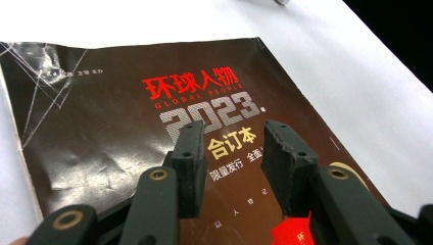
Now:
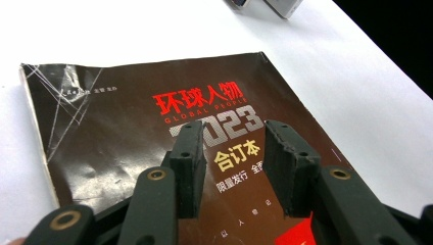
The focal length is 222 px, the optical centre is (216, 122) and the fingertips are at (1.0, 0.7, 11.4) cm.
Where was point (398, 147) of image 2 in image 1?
[397, 136]
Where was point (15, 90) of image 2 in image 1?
out of view
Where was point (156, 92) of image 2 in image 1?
[146, 76]
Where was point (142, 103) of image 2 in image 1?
[130, 87]
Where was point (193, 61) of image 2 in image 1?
[185, 45]
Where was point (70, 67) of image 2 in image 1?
[50, 47]
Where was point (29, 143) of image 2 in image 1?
[3, 128]
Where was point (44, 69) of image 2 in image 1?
[20, 48]
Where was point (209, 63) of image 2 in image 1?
[203, 48]
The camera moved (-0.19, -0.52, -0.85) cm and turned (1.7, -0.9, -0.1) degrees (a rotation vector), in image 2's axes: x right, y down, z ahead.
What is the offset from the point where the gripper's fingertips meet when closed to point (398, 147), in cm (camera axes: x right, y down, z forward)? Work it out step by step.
In image 1: (397, 136)
Lens distortion: small
Corrected for the turn = (397, 136) rotated by (-1.7, 0.9, 0.1) degrees = (403, 143)
Disparity in x = 403 - 398 = 5 px, too small to triangulate
Depth: about 26.6 cm
Right of the camera: about 22.1 cm
Down from the camera: about 3.0 cm
From the fingertips = (right, down, depth) - fingertips = (22.1, 3.0, 26.6) - (1.0, 0.7, 11.4) = (21.1, 2.3, 15.2) cm
Between the fingers? no
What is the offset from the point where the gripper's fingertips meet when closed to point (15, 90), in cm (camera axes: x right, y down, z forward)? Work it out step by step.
In image 1: out of view, so can't triangulate
Depth: about 12.6 cm
Right of the camera = (x - centre x) * depth / focal length = (15 - 216) * 12.6 / 222 = -11.4 cm
Down from the camera = (y - centre y) * depth / focal length = (90 - 122) * 12.6 / 222 = -1.8 cm
From the fingertips = (right, down, depth) - fingertips = (-11.4, -1.8, 12.6) - (1.0, 0.7, 11.4) = (-12.4, -2.5, 1.2) cm
Between the fingers? no
